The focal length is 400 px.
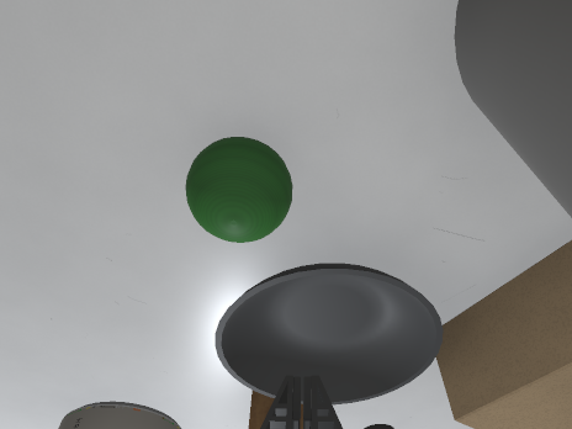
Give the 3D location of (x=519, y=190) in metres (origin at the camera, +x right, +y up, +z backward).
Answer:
(0.096, 0.010, -0.160)

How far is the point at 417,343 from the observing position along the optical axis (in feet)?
0.64

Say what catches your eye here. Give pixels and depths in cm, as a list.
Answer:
- ball [239, 189]: 12.5 cm
- bowl [329, 332]: 21.2 cm

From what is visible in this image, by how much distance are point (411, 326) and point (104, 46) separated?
172 millimetres

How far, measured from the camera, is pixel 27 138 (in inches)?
6.10

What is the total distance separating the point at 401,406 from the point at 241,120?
0.23 metres

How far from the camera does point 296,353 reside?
220 mm

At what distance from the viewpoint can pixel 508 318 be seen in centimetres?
18.0

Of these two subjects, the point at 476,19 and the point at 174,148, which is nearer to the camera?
the point at 476,19

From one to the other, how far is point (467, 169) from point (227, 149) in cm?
9.3

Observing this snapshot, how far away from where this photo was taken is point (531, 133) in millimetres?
86

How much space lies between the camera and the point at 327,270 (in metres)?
0.16

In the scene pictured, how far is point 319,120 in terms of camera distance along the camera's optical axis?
146 millimetres

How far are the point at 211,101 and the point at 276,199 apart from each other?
4.3cm

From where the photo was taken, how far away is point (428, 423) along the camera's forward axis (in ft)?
0.92

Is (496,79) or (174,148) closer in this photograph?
(496,79)

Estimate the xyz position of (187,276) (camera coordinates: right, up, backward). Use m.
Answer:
(-0.047, -0.030, -0.196)
